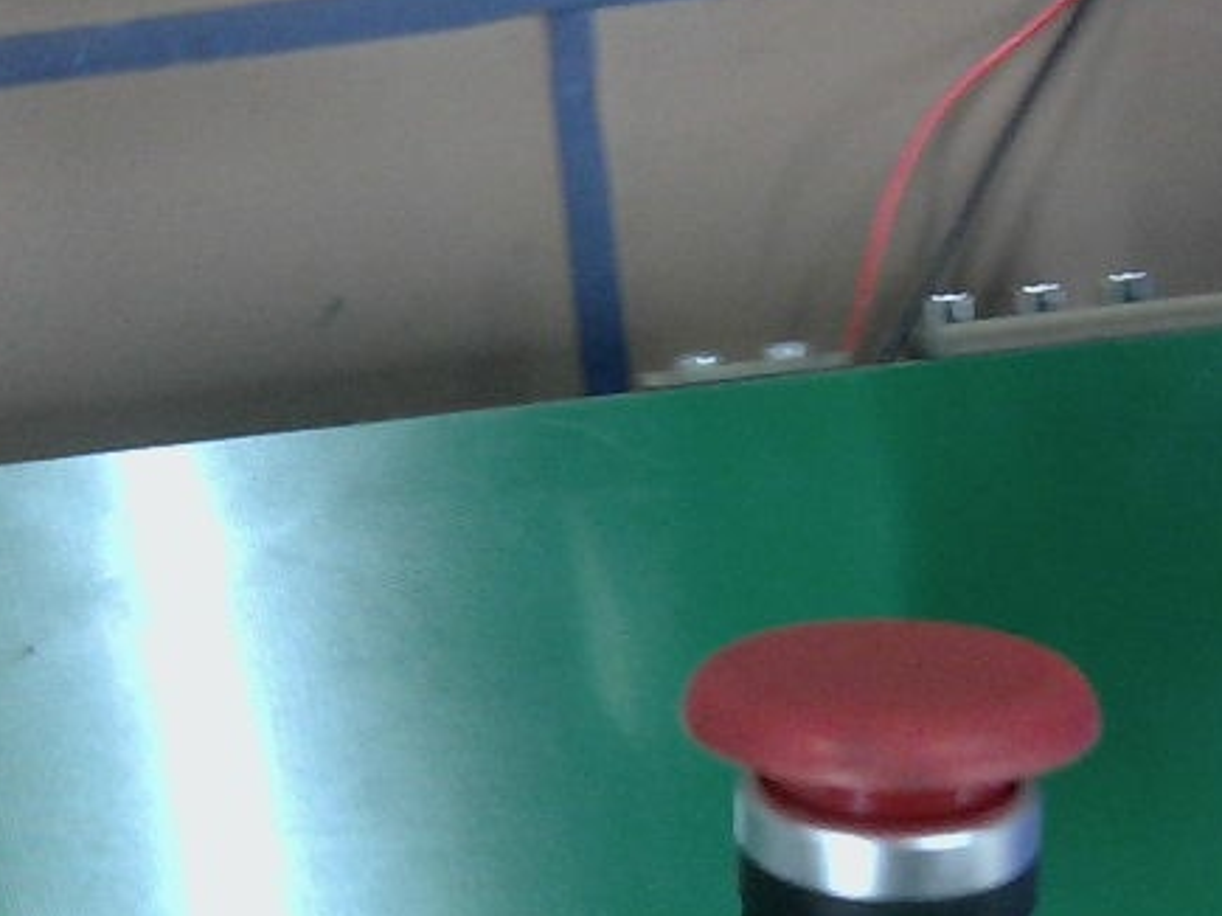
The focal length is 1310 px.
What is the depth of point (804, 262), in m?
0.274
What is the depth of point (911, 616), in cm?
21.7
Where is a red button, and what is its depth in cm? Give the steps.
Position in the image: (866, 720)
Edge pixels: (686, 722), (1099, 722)
Size in pixels = 1099 - 686 = 413 px
True size ~ 4.3 cm
Distance from the camera = focal length * true size / size in pixels = 1310 * 4.3 / 413 = 13.6 cm
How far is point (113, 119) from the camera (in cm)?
27.0
